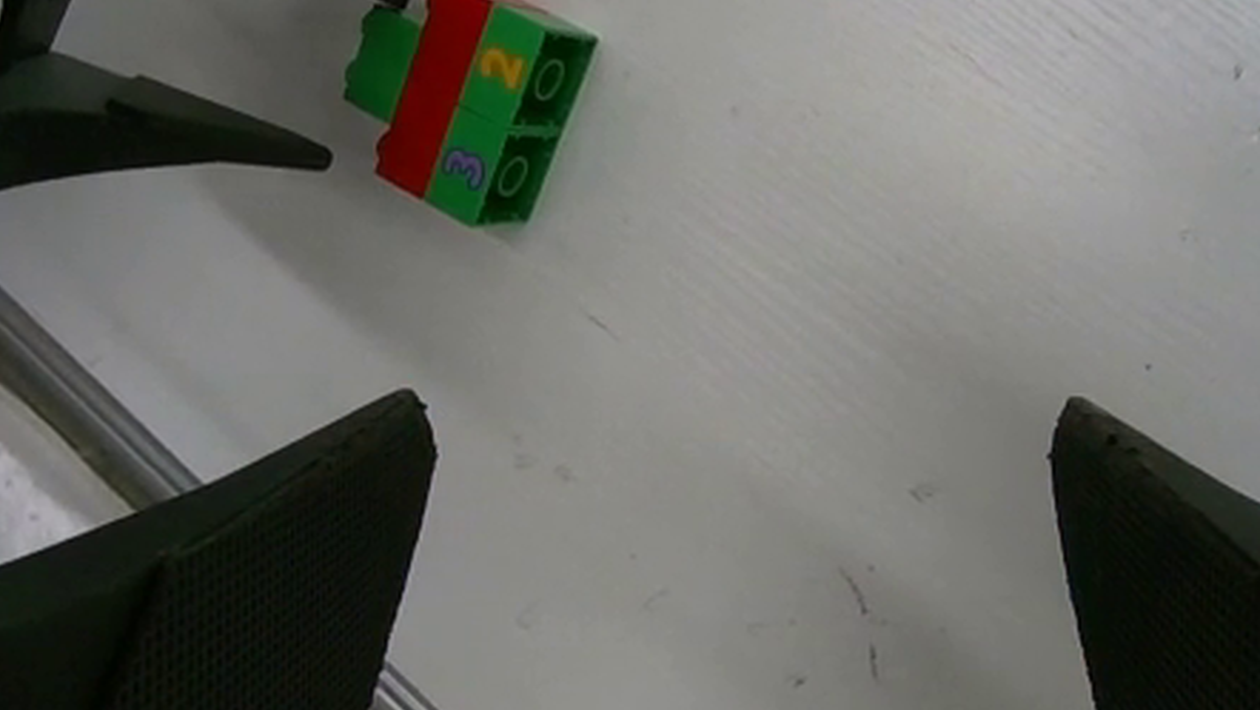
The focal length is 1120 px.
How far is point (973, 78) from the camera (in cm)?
30.8
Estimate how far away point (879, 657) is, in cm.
33.8
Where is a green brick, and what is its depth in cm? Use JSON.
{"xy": [389, 32], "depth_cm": 33.4}
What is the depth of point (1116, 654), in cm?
12.1
